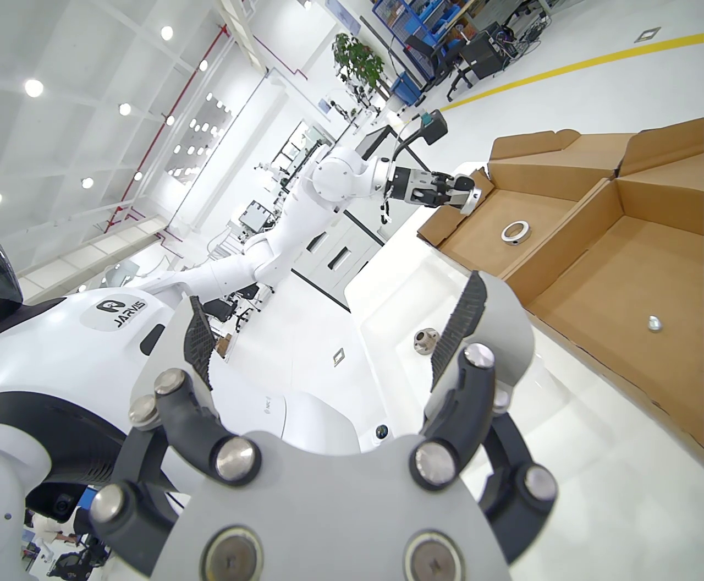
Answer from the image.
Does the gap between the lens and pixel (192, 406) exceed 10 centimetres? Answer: no
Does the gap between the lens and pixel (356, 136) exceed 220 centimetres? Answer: yes
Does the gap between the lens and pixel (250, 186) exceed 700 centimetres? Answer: no
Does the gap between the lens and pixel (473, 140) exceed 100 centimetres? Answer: yes
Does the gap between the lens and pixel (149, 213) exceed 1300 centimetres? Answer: no
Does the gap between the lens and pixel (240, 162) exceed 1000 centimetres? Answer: no
